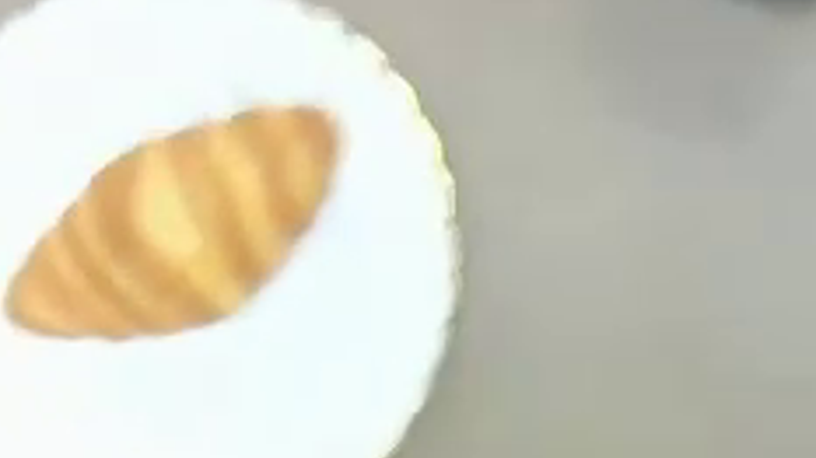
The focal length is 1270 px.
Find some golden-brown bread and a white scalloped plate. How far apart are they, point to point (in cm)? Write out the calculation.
Golden-brown bread: pixel (183, 225), depth ≈ 42.4 cm
White scalloped plate: pixel (232, 428), depth ≈ 46.2 cm
Offset in the image plane ≈ 7.5 cm
Depth offset = 46.2 − 42.4 = 3.8 cm
Total distance = √(offset in the image plane² + depth offset²) = √(7.5² + 3.8²) = 8.4 cm
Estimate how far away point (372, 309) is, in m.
0.457
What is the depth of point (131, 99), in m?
0.461
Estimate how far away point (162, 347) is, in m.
0.463
